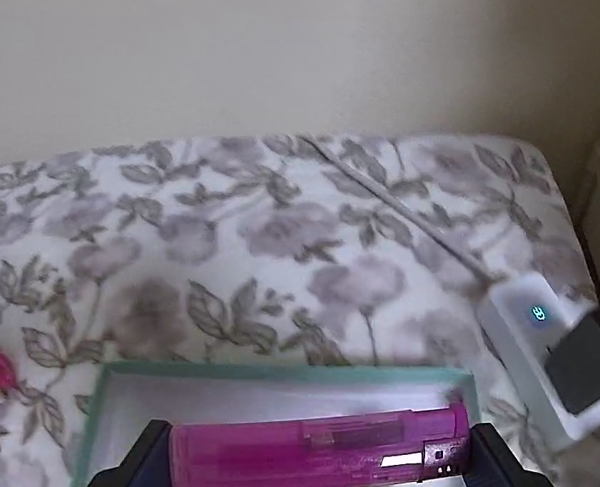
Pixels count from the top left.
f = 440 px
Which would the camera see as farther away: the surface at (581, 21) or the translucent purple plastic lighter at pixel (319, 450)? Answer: I'd go with the surface at (581, 21).
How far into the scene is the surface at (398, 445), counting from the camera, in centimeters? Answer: It's roughly 9.8 cm from the lens.
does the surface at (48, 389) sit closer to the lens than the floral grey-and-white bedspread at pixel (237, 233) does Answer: yes
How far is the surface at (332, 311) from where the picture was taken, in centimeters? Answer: Depth: 29.4 cm.
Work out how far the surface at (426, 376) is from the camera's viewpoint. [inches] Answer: Around 9.2 in.
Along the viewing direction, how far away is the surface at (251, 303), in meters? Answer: The surface at (251, 303) sits about 0.303 m away.
